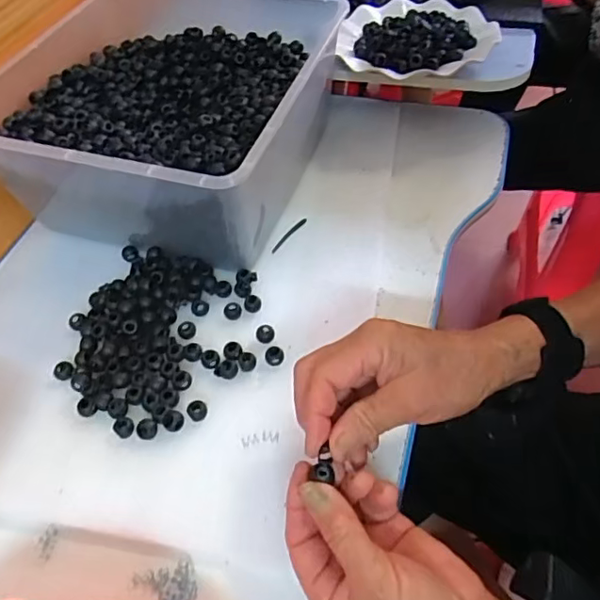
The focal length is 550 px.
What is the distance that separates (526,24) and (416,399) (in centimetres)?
52.6

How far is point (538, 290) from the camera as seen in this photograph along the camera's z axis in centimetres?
100.5

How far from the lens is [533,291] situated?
40.88 inches

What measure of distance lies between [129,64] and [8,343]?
33.1cm

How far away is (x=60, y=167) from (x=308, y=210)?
236mm

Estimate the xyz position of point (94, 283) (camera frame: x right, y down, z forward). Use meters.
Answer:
(-0.194, -0.017, 0.526)

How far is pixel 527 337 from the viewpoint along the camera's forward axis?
357mm

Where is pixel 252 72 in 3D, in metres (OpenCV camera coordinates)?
(-0.052, -0.251, 0.592)

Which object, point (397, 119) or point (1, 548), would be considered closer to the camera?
point (1, 548)

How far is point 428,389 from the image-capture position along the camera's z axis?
331 mm

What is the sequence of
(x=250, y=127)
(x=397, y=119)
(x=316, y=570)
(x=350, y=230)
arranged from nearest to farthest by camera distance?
(x=316, y=570)
(x=250, y=127)
(x=350, y=230)
(x=397, y=119)

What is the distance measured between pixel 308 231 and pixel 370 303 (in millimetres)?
103

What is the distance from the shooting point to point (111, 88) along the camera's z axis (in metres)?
0.587

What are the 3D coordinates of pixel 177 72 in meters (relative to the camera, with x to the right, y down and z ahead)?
(-0.140, -0.260, 0.616)

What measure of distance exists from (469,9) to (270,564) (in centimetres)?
61.7

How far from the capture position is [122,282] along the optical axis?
516 mm

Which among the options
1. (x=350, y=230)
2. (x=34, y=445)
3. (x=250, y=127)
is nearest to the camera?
(x=34, y=445)

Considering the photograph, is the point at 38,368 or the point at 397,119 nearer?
the point at 38,368

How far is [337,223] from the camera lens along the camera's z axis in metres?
0.559

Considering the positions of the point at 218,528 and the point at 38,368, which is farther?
the point at 38,368

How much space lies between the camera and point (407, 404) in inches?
13.06

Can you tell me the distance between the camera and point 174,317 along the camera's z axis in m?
0.495

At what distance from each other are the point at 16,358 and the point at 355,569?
1.125 ft
